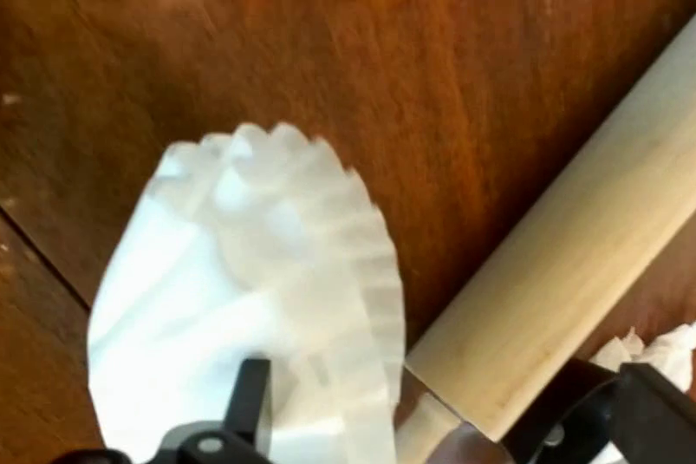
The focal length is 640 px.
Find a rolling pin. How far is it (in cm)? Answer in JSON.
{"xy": [627, 225], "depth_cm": 27.6}
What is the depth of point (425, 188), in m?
0.268
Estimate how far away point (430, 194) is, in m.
0.271
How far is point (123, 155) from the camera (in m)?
0.192
